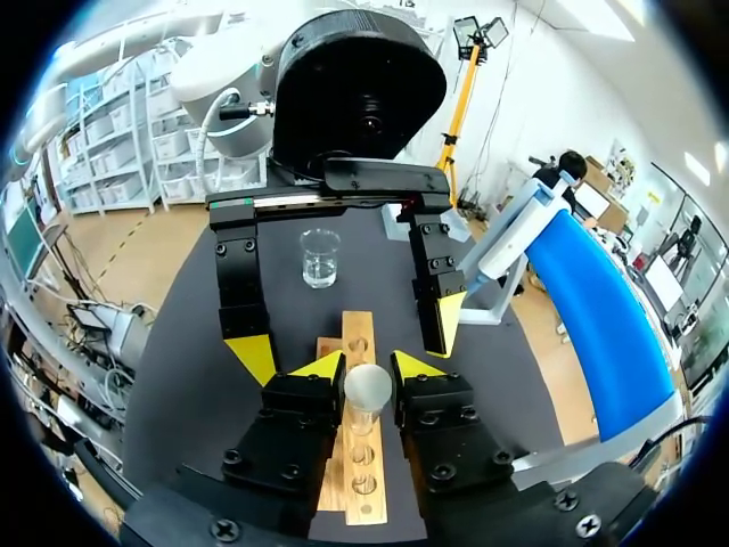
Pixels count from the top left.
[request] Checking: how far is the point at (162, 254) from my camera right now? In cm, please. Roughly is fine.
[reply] 133 cm
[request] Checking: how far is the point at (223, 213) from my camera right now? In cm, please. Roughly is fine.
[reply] 9 cm
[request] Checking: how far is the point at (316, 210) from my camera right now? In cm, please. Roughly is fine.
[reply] 13 cm
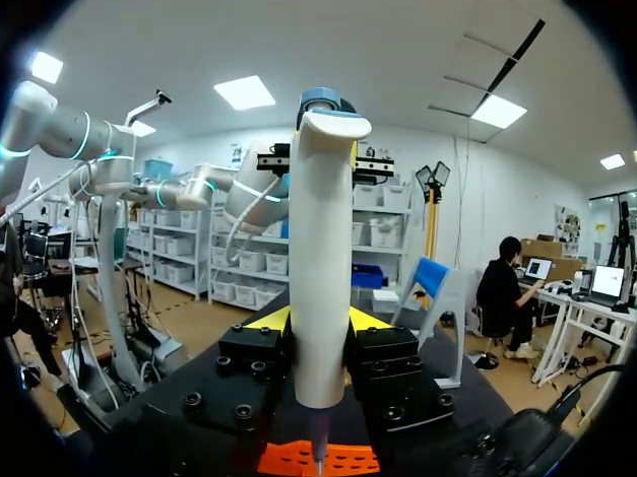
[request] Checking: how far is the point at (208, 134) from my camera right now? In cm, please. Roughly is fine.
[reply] 309 cm
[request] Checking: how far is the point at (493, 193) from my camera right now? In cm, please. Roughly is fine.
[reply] 234 cm
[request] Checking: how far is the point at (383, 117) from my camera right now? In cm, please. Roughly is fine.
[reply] 241 cm
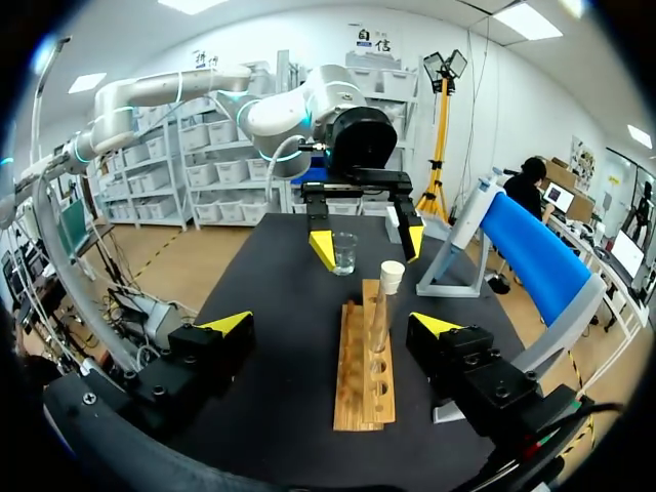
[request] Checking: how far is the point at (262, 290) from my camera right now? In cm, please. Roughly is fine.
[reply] 46 cm
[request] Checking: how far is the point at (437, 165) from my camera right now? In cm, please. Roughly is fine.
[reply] 162 cm
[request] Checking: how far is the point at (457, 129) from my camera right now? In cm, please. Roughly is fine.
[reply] 193 cm
